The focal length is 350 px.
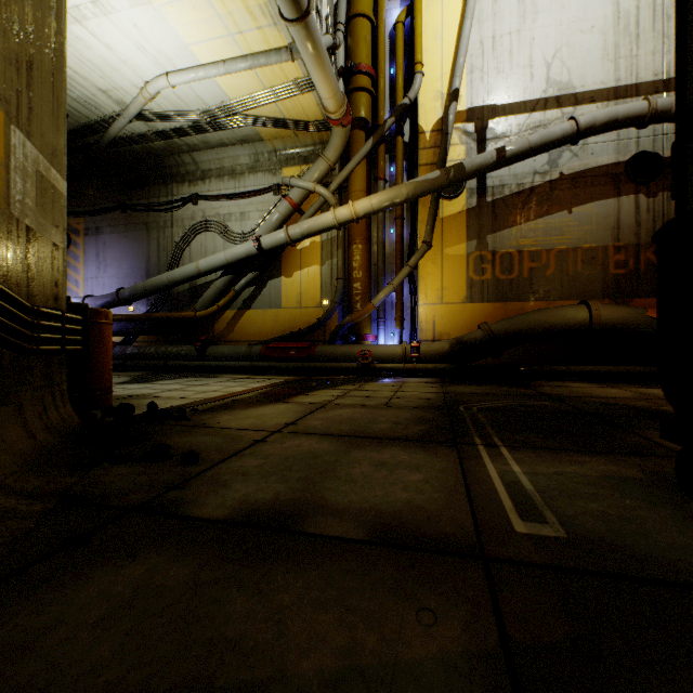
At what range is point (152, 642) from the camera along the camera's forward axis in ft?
2.86

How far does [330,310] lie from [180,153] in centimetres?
741

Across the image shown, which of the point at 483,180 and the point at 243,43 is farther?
the point at 483,180

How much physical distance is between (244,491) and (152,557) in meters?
0.58

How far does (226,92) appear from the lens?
875 centimetres

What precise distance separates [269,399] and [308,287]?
6526mm

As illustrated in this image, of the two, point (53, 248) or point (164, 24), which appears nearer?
point (53, 248)

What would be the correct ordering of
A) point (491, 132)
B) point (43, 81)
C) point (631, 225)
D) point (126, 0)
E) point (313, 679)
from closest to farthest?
point (313, 679)
point (43, 81)
point (126, 0)
point (631, 225)
point (491, 132)

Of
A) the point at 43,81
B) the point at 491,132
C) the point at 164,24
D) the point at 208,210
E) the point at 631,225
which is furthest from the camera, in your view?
the point at 208,210

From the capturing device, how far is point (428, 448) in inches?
99.3

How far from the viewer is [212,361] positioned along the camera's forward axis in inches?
404

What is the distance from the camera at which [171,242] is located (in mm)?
12117

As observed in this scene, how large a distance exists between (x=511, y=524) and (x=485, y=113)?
37.3 ft

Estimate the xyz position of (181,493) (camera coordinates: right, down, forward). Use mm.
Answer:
(-838, 745, 1759)

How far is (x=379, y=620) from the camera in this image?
0.94 metres

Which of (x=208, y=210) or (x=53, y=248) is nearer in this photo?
(x=53, y=248)

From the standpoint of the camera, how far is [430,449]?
249cm

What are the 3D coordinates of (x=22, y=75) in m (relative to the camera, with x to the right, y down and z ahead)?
(-1.99, -1.67, 2.13)

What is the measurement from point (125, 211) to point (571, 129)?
13952 millimetres

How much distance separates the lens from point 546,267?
9.27 meters

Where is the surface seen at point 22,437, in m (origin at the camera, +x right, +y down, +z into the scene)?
(-1.88, 0.53, 2.01)

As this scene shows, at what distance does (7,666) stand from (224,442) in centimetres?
189

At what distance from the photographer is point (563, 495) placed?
5.68ft
